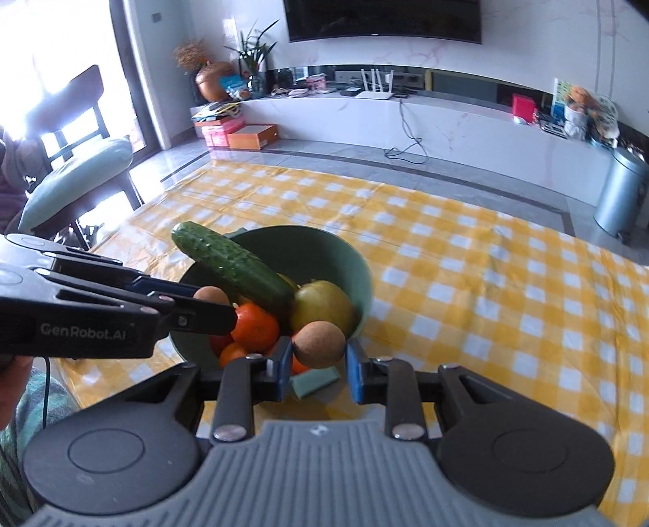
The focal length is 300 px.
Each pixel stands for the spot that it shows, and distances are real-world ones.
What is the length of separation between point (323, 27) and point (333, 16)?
3.91 inches

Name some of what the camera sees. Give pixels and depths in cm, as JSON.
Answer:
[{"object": "cucumber", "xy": [233, 266], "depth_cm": 27.5}, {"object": "yellow-green fruit", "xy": [326, 304], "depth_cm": 27.7}, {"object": "tangerine", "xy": [255, 326], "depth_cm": 26.5}]

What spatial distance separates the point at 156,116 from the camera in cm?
215.2

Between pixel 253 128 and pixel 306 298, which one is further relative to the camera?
pixel 253 128

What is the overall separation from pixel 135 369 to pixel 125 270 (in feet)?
0.731

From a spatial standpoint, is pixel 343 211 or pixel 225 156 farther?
pixel 225 156

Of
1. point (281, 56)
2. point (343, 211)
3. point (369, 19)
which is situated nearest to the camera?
point (343, 211)

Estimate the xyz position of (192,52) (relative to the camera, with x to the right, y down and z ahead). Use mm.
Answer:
(-1039, -1795, 1833)

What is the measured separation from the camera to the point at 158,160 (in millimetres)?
2218

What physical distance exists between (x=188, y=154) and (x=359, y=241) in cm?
222.3

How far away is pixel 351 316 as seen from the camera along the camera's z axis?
0.285 metres

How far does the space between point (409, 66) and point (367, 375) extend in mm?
1943

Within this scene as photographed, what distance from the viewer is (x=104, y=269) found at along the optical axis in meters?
0.149

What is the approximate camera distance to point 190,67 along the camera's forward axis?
6.333 ft

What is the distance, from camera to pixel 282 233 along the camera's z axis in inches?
13.63

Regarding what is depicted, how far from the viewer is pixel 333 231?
1.510 ft

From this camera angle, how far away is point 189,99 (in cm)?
231.5

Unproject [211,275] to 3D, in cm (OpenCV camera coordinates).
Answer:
(-12.4, 0.3, 33.3)
